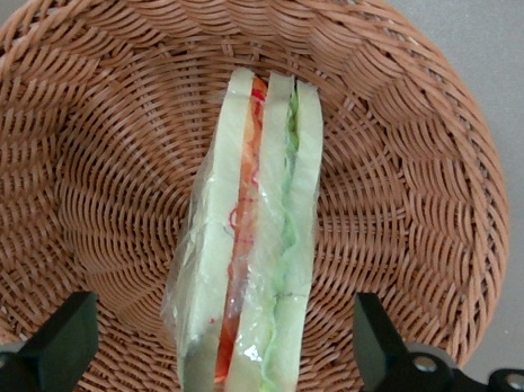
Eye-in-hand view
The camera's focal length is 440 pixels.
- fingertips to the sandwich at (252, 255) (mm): 20
